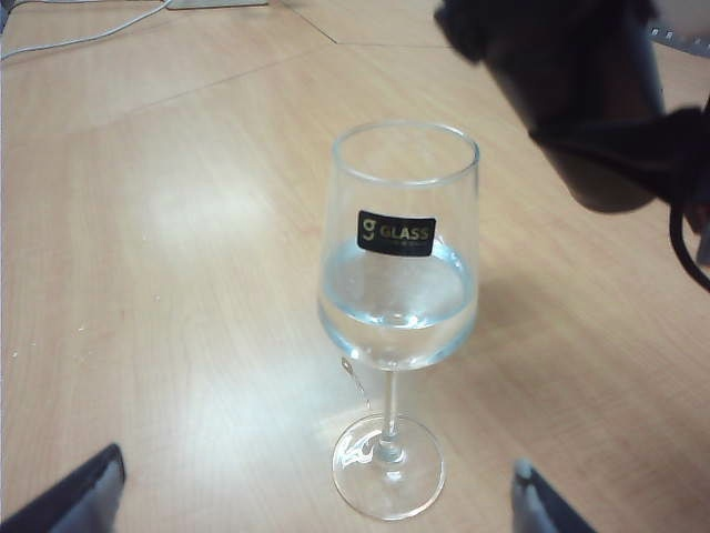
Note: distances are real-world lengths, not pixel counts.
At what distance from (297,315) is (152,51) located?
3.120 feet

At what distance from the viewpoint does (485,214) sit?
58.5 cm

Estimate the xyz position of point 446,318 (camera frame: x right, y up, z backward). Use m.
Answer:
(0.035, -0.021, -0.214)

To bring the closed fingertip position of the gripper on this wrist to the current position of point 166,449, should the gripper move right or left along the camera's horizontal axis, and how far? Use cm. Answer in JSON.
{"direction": "left", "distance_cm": 12.5}

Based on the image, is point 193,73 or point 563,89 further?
point 193,73

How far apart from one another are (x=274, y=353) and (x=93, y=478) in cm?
33.2

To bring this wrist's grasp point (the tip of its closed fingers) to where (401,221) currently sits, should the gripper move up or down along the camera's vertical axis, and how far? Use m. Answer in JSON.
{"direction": "up", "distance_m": 0.055}

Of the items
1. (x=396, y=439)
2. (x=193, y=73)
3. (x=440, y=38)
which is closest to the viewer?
(x=396, y=439)

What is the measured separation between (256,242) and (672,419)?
40.6cm

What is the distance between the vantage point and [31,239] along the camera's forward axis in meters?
0.548

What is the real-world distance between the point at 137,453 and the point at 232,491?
0.075 meters

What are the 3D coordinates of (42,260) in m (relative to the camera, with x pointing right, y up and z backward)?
(-0.329, 0.008, -0.518)

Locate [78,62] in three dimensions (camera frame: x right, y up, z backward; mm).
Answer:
(-602, 432, -1064)

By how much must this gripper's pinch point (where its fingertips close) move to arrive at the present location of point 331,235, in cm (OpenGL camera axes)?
(-0.5, 5.1, -11.8)

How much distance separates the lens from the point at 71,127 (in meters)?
0.792

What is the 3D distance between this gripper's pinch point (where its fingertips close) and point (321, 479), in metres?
0.253

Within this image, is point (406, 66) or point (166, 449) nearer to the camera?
point (166, 449)

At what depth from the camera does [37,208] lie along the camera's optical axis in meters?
0.600

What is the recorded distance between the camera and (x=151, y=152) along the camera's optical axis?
0.722 m

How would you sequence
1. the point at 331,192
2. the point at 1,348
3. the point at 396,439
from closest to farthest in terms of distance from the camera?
1. the point at 331,192
2. the point at 396,439
3. the point at 1,348

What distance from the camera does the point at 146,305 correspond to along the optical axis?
46.2 cm

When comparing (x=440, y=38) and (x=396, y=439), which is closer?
(x=396, y=439)

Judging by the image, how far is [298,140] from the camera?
0.758m

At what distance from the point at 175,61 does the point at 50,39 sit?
0.409 meters

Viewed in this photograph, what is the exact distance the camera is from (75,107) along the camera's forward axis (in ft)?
2.829

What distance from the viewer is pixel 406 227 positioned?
0.187 m

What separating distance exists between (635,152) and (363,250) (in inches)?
4.82
